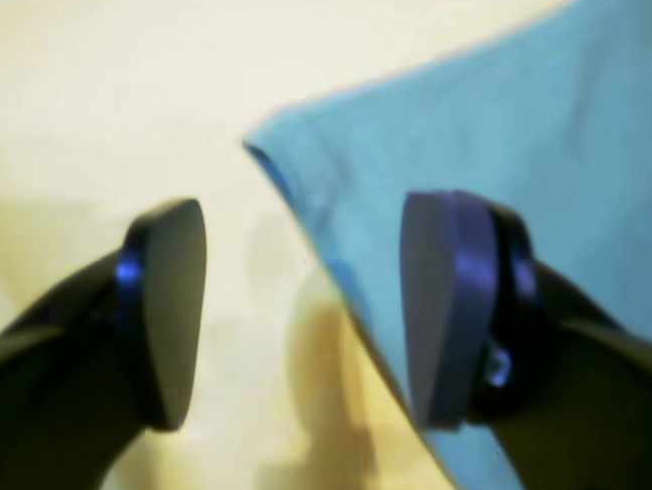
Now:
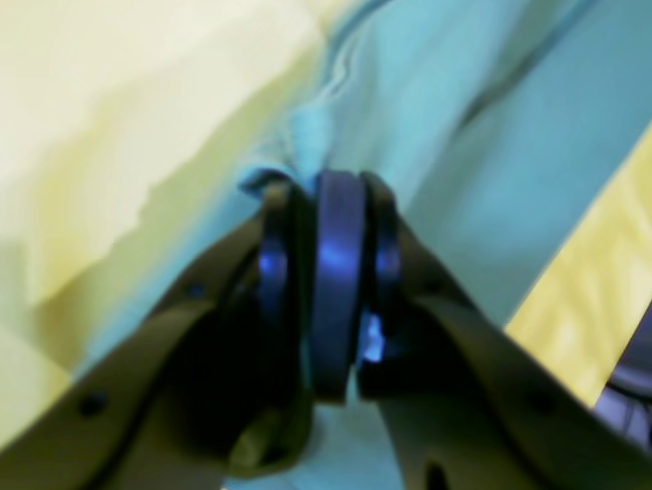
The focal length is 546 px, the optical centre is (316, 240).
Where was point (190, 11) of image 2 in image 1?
out of view
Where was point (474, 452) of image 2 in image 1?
on the gripper
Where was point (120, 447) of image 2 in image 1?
on the gripper
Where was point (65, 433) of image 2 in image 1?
on the gripper
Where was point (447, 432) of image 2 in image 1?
on the gripper
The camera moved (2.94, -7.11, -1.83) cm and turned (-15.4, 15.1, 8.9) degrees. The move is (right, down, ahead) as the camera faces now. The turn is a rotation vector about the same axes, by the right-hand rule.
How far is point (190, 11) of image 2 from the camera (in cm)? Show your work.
Match in image 1: out of view, so can't triangulate
Depth by eye ≈ 19.3 cm
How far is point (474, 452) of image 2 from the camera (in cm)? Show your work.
Match in image 1: it moves with the camera, so can't triangulate
Depth by eye ≈ 6.8 cm
